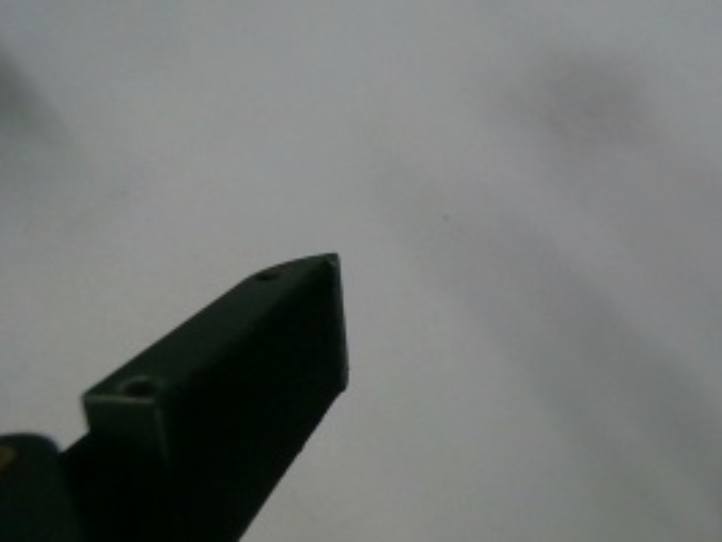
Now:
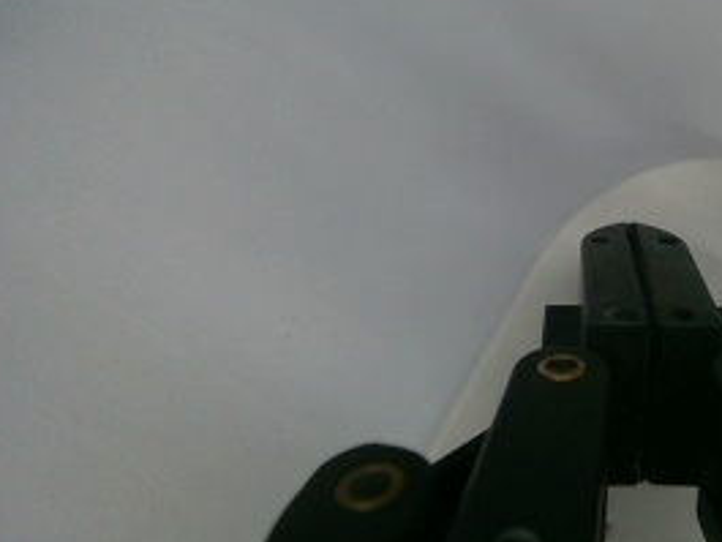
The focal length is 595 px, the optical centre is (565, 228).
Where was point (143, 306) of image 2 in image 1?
[684, 281]
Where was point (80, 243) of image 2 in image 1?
[654, 244]
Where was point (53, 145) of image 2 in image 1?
[641, 193]
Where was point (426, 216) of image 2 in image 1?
out of view
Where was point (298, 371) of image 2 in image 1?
out of view
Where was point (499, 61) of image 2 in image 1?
out of view
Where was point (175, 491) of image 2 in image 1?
[700, 380]
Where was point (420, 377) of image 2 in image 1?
out of view
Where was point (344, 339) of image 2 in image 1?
out of view
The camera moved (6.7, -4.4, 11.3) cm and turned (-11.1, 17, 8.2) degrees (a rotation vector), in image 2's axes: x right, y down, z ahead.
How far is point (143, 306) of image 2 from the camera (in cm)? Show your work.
Same point in image 1: (684, 281)
Lens distortion: small
With the camera's turn undone = (684, 281) rotated by (11.1, -17, -8.2) degrees = (504, 160)
Parallax in x = 504 - 143 = 361 px
Pixels from centre = 504 - 565 = -61 px
Depth = (focal length * move right - pixels from centre * move ahead) / parallax = (595 * 6.7 - (-61) * 11.3) / 361 = (3986.5 - (-689.3)) / 361 = 4675.8 / 361 = 13.0 cm
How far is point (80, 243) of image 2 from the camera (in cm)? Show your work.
Same point in image 1: (654, 244)
Lens distortion: small
With the camera's turn undone = (654, 244) rotated by (11.1, -17, -8.2) degrees = (469, 127)
Parallax in x = 469 - 80 = 389 px
Pixels from centre = 469 - 565 = -96 px
Depth = (focal length * move right - pixels from centre * move ahead) / parallax = (595 * 6.7 - (-96) * 11.3) / 389 = (3986.5 - (-1084.8)) / 389 = 5071.3 / 389 = 13.0 cm
